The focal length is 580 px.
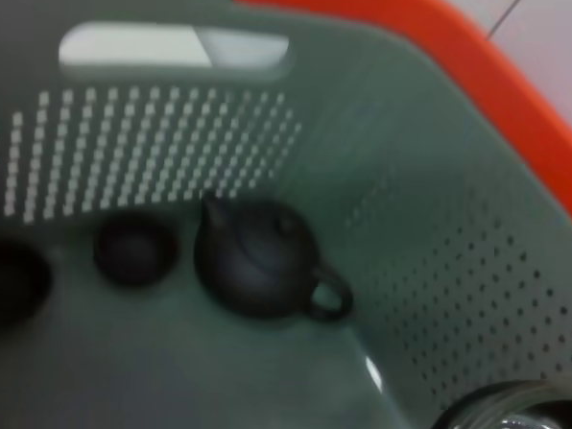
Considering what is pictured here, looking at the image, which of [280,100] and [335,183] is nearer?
[280,100]

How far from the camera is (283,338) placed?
360mm

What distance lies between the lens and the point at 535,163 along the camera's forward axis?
0.274 meters

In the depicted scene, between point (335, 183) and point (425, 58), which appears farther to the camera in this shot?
point (335, 183)

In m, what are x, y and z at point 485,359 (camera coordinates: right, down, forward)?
(0.105, 0.077, 0.311)

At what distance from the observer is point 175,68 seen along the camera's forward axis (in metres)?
0.275

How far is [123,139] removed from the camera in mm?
295

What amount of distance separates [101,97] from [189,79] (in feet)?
0.140

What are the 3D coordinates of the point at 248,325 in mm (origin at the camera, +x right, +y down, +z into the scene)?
(-23, 68, 355)

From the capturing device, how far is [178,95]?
289 mm

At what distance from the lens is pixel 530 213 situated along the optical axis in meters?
0.277

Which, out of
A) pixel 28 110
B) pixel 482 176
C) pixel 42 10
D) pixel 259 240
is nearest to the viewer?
pixel 42 10

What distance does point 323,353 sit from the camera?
1.200 feet

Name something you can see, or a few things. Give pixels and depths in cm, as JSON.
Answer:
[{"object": "dark teapot", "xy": [254, 258], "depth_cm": 33.0}]

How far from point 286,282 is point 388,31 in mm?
148

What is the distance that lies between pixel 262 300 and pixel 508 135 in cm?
15.9

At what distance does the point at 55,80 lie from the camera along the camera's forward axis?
246mm

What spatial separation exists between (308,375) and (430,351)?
74mm
